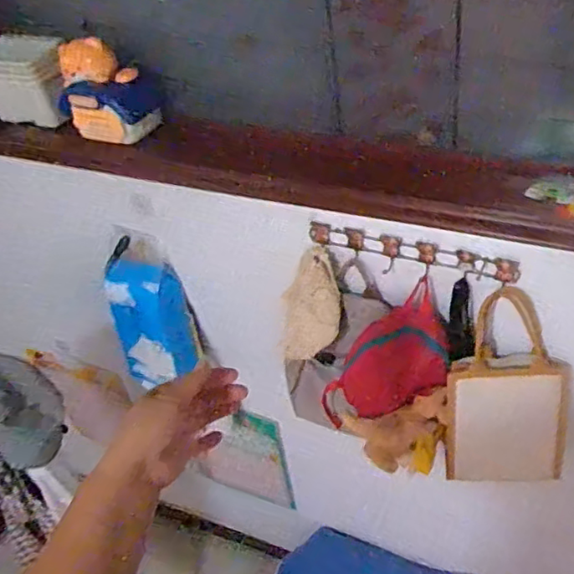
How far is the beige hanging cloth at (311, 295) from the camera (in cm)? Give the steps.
Edge pixels: (313, 244), (309, 360)
Actual size ≈ 25.5 cm
Size in the image = √((313 - 309)² + (360 - 244)²) = 116 px
Focal length ≈ 610 px
Depth = focal length × actual size / size in the image = 610 × 25.5 / 116 = 134.1 cm
